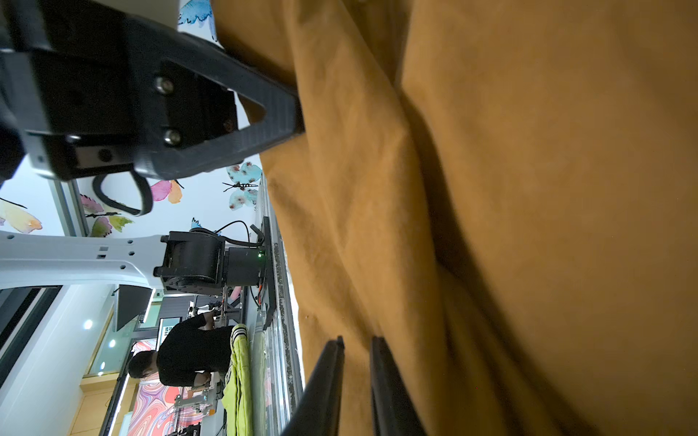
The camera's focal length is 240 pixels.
does the surface at (464,360) sit closer to the lens than the surface at (256,60) does
(Y/N)
Y

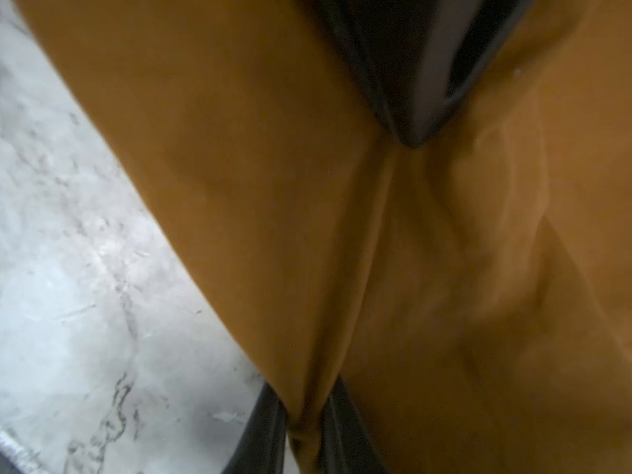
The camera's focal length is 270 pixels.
does the surface at (214,427) sit closer to the lens than the surface at (203,50) does
(Y/N)
N

